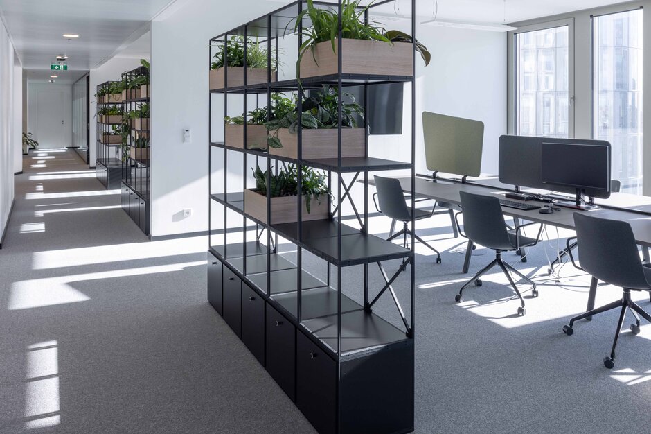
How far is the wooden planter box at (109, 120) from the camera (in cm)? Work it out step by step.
Edge pixels: (99, 119), (122, 119)
Actual size ≈ 39.3 cm
Size in the image = 122 - 99 = 23 px
Focal length ≈ 590 px
Distance = focal length * actual size / size in the image = 590 * 39.3 / 23 = 1008.1 cm
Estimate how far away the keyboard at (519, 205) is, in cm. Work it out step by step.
Edge pixels: (498, 200), (540, 208)
Actual size ≈ 32.2 cm
Size in the image = sqrt((540 - 498)^2 + (208 - 200)^2) = 43 px
Distance = focal length * actual size / size in the image = 590 * 32.2 / 43 = 441.8 cm
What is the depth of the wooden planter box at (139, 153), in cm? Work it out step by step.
Edge pixels: (130, 154), (148, 154)
Actual size ≈ 22.4 cm
Size in the image = 148 - 130 = 18 px
Distance = focal length * actual size / size in the image = 590 * 22.4 / 18 = 734.2 cm
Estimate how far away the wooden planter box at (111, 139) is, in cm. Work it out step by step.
Edge pixels: (101, 139), (122, 139)
Actual size ≈ 35.2 cm
Size in the image = 122 - 101 = 21 px
Distance = focal length * actual size / size in the image = 590 * 35.2 / 21 = 989.0 cm
